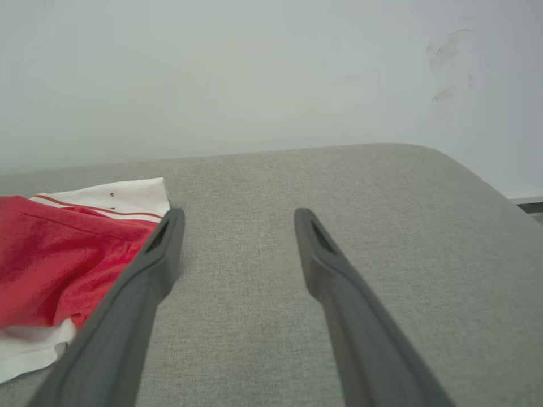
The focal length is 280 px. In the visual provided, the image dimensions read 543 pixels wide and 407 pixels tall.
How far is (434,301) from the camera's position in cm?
23.8

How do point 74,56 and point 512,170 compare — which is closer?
point 74,56

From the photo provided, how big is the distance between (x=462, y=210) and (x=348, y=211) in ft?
0.436

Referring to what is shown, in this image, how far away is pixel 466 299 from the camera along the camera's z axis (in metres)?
0.241

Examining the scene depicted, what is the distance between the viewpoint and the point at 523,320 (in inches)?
8.93

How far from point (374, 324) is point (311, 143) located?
599 mm

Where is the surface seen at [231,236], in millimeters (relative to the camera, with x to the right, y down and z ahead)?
(-42, 34, 284)

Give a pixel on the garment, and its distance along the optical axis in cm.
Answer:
[15, 260], 17.3 cm

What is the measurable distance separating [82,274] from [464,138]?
2.644 ft

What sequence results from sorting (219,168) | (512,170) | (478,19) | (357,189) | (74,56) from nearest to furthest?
(357,189) < (219,168) < (74,56) < (478,19) < (512,170)

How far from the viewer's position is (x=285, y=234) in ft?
0.947

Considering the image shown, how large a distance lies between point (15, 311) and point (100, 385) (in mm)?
191

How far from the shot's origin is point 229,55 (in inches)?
20.09

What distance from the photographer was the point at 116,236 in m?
0.217

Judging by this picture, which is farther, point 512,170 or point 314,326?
point 512,170

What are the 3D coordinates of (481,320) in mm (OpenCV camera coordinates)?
(160, 90, 226)

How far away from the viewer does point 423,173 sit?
0.404 m

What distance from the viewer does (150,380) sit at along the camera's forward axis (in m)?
0.179
